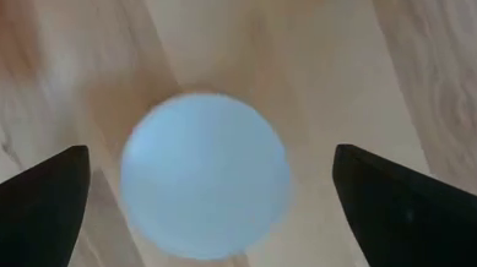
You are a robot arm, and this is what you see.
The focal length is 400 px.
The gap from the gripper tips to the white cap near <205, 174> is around 0.7 centimetres.
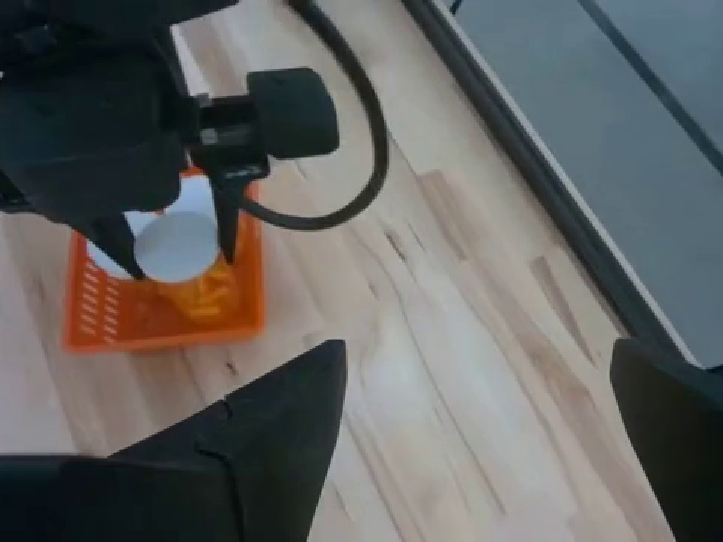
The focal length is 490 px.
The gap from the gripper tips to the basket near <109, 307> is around 30.9 centimetres.
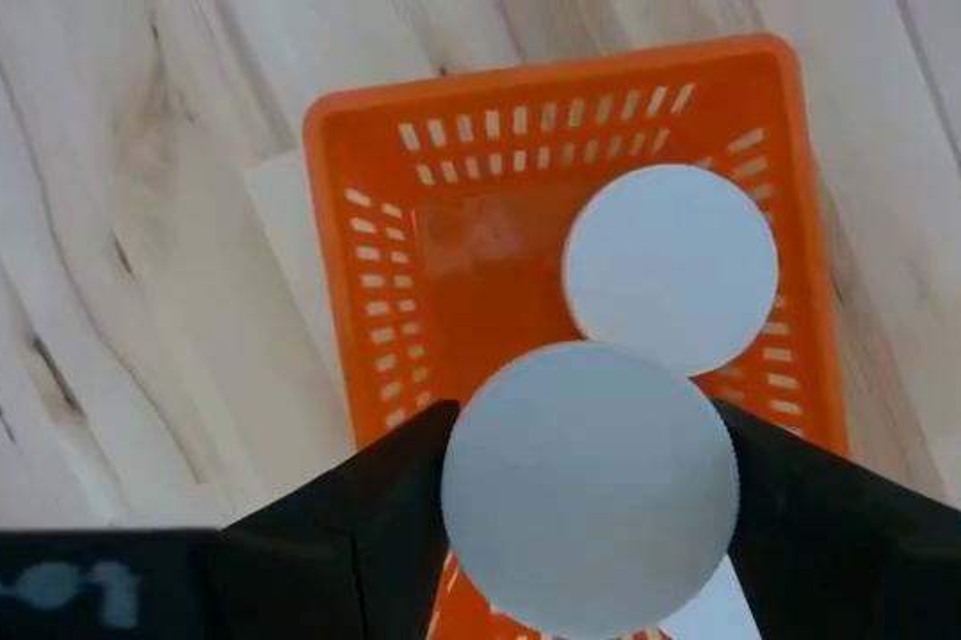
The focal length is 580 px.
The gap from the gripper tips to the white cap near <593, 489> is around 2.5 centimetres.
